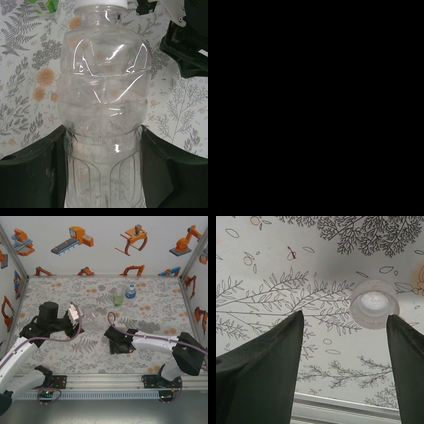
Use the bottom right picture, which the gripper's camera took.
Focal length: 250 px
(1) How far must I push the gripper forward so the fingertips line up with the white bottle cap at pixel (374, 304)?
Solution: around 1.7 centimetres
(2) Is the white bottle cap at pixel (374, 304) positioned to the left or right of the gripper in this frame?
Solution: right
